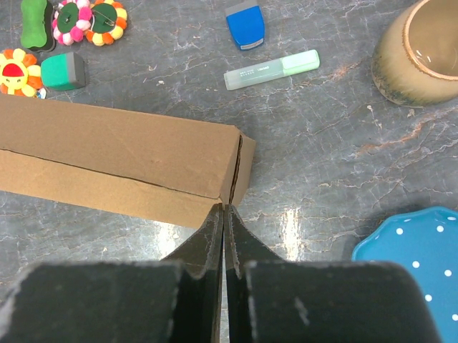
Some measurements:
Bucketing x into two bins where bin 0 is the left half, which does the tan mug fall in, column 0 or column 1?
column 1

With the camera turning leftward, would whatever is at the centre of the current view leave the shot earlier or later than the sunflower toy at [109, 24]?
earlier

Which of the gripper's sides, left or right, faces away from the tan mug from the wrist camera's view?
left

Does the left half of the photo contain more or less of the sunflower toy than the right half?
more

